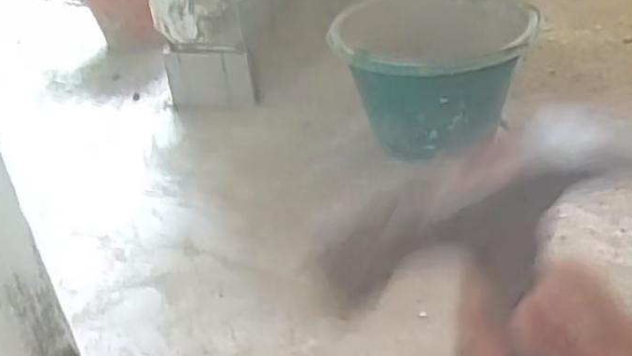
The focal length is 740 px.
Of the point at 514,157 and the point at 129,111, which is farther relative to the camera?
the point at 129,111

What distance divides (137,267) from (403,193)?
0.374 m

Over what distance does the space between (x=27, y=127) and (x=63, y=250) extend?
391mm

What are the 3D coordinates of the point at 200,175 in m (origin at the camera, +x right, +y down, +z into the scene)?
(-0.159, -0.003, 1.028)

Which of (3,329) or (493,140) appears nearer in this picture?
(3,329)

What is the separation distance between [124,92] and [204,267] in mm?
483

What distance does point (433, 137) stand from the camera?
1.001m

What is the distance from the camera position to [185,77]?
1.133 meters

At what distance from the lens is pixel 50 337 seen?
1.071 feet

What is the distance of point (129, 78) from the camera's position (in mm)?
1284

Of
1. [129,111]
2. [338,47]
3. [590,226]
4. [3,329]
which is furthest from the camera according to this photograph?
[129,111]

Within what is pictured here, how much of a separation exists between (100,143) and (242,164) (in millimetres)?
241

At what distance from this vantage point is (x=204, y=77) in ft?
3.705

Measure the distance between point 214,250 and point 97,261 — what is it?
0.138 metres

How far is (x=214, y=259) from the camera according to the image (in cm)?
87.6

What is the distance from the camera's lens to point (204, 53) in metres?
1.103

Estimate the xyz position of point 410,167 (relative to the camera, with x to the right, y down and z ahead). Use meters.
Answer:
(0.132, -0.015, 1.033)

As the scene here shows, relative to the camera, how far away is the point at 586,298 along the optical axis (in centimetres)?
29.0

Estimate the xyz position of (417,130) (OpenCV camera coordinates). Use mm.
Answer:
(136, -65, 996)

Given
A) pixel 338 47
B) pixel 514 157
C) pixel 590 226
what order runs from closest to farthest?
pixel 590 226, pixel 338 47, pixel 514 157

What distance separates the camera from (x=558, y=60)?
49.44 inches

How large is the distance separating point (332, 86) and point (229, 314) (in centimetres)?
57.1
